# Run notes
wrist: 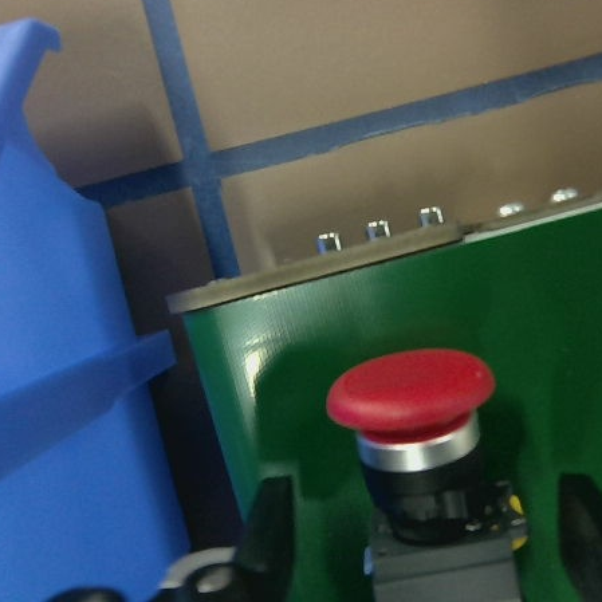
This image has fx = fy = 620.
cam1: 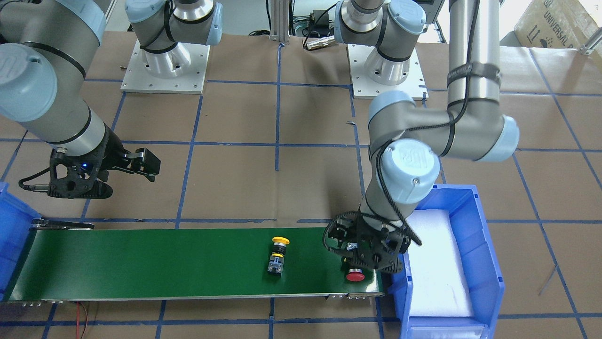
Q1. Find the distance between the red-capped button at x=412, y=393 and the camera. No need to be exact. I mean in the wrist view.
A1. 15cm.

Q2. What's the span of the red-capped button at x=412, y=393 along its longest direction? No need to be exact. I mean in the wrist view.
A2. 4cm.

